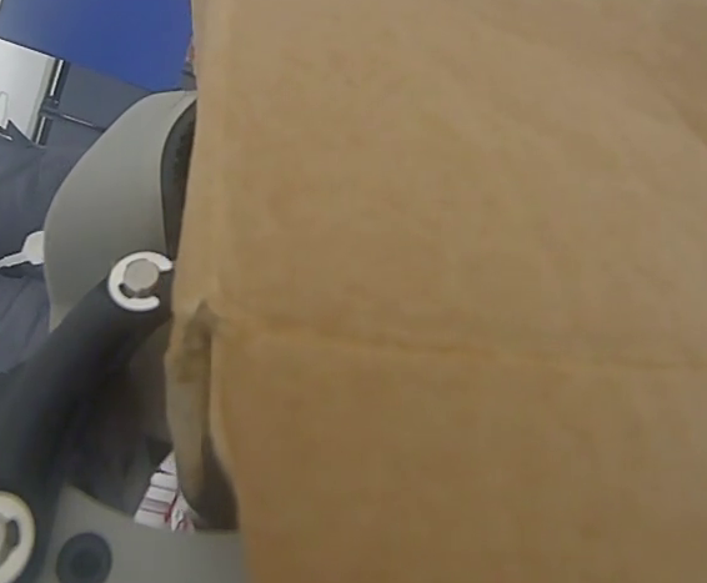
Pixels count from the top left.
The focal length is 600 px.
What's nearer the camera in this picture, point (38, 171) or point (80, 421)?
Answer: Point (80, 421).
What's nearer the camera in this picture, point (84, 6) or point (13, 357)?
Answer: Point (84, 6).
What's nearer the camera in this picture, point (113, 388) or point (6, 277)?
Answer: Point (113, 388).
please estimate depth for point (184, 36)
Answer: ~23.1 inches.
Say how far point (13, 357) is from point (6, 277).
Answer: ~4.8 inches.
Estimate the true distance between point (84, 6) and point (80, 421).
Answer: ~22.8 inches.
